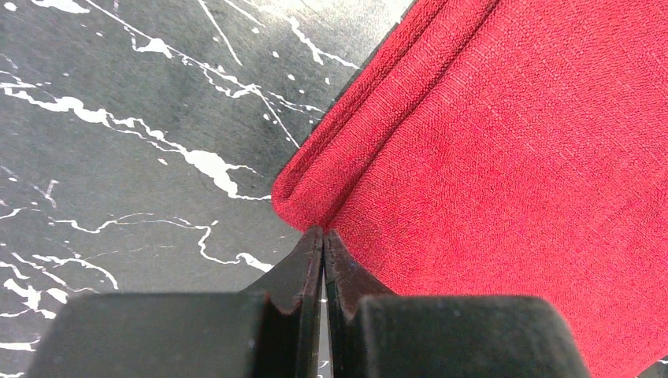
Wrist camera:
How far to the side of the end effector does the red cloth located at (479, 167) lie?
Answer:
7.1 cm to the right.
What's the approach-axis offset to the red cloth located at (479, 167) from the fingertips?
Answer:
2.5 cm.
